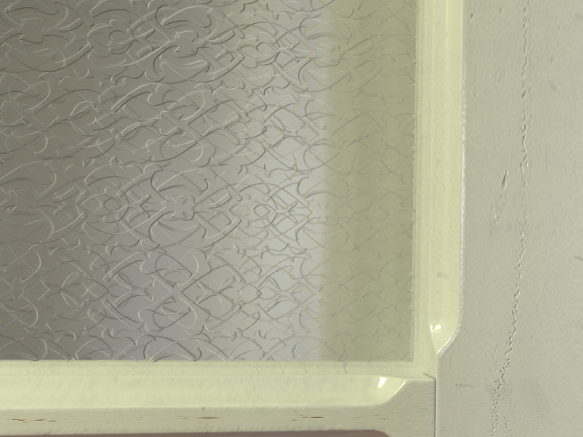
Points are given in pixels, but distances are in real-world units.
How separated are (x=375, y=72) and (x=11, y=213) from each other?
0.17 metres

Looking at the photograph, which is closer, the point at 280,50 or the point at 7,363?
the point at 7,363

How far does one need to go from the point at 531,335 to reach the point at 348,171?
109 mm

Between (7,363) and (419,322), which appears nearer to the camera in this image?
(7,363)

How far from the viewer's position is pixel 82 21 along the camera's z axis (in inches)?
11.5

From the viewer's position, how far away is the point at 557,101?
1.02 ft

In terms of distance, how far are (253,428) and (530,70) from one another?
20cm

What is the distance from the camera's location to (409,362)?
0.31 m

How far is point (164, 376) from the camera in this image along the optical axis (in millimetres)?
287

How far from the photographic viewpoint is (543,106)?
0.31 meters

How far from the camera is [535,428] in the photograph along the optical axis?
11.9 inches

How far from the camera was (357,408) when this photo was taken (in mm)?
289

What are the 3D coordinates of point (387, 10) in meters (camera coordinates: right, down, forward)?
(0.04, -0.10, 0.32)

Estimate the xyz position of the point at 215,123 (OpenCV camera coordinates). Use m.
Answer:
(-0.03, -0.04, 0.30)

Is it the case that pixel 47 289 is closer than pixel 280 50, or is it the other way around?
pixel 47 289

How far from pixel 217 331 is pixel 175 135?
0.09 m

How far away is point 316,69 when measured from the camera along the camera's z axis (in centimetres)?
31

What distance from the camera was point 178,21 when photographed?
0.98 feet

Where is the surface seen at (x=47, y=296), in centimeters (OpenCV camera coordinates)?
(-10, 3, 28)

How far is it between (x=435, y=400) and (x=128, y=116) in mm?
180
